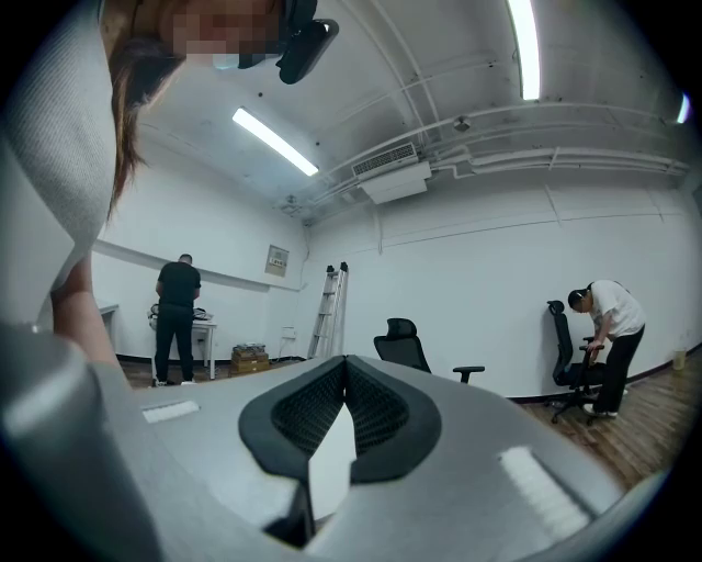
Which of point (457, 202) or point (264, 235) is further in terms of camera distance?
point (264, 235)

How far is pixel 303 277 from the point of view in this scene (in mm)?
3299

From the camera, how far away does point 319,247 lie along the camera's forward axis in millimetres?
3227

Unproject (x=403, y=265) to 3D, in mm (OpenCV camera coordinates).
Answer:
(759, -162, 2202)

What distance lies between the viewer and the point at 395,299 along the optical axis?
215.1 cm

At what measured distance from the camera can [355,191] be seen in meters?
2.705

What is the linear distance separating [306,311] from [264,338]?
887 millimetres

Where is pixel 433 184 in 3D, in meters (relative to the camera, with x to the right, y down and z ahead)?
(1.309, -1.398, 2.168)

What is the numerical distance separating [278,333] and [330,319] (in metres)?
1.139

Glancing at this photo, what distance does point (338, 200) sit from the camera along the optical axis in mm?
2920

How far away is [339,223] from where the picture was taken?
3.076 m

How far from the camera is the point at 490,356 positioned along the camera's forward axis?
1352 mm

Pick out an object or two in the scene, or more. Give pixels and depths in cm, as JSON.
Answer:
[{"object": "ladder", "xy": [330, 308], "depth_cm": 260.6}]

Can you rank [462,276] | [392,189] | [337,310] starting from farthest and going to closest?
[337,310], [392,189], [462,276]

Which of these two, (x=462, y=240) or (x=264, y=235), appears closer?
(x=462, y=240)

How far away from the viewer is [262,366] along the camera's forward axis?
7.419 feet

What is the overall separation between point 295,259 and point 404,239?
207.6 centimetres

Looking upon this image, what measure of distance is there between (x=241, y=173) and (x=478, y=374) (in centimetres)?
422.1
